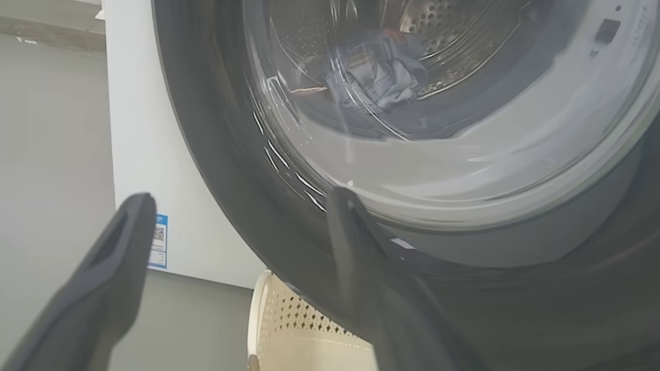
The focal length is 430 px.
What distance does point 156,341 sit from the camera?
1.860 feet

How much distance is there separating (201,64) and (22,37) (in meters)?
1.078

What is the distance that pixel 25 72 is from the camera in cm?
99.3

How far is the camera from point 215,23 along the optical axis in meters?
0.393

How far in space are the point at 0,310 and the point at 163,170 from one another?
0.311 meters

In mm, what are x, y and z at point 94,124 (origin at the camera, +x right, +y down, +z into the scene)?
(-536, -139, 915)

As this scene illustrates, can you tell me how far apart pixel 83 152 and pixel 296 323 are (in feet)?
1.881

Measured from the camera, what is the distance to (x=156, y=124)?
0.480 metres

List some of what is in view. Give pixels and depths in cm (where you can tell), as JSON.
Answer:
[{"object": "washer", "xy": [130, 80], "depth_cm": 44.5}, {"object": "blue label", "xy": [158, 242]}, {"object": "clothes", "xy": [376, 77]}]

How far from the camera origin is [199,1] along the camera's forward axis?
0.378 metres

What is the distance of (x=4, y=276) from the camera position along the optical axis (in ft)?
1.884

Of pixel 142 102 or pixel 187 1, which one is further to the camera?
pixel 142 102

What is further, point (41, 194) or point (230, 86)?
point (41, 194)

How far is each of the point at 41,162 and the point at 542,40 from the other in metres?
0.856

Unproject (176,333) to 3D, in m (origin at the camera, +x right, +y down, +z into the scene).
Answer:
(-0.210, 0.206, 0.584)

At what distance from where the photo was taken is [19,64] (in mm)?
1017

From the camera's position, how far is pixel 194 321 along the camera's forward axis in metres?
0.607

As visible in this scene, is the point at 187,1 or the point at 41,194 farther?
the point at 41,194
